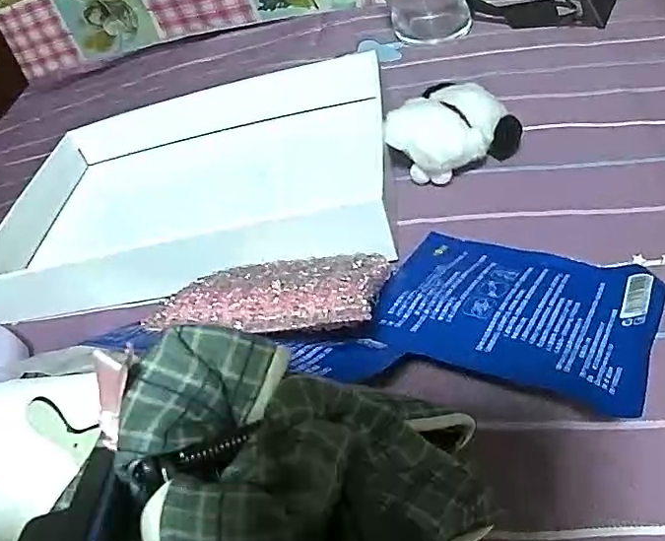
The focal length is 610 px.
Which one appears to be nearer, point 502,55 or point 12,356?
point 12,356

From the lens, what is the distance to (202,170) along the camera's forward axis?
0.43m

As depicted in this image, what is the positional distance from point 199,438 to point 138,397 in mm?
13

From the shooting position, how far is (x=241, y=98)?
0.44 m

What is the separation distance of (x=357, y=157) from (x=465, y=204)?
0.296ft

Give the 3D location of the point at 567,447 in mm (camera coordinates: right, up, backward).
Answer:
(89, -63, -206)

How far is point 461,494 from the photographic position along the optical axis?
0.403ft

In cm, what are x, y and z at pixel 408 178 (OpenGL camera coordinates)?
(4.6, 5.4, -35.5)

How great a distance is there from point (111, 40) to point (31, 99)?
16.1 centimetres

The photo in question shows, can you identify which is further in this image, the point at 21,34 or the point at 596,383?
the point at 21,34

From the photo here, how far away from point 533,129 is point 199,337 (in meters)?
0.32

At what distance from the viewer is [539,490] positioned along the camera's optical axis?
197 millimetres

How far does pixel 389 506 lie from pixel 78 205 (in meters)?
0.42

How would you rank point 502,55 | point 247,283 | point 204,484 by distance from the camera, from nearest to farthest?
point 204,484, point 247,283, point 502,55

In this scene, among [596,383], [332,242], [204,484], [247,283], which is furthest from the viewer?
[332,242]

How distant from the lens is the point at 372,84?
0.44m

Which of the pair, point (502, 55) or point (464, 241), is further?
point (502, 55)

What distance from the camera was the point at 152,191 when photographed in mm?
425

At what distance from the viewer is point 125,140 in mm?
467

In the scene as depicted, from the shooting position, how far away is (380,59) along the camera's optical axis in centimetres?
50.3

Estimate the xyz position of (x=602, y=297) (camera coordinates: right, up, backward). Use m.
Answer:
(0.119, -0.010, -0.247)

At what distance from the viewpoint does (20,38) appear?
2.294 feet

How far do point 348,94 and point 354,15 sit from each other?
210 mm
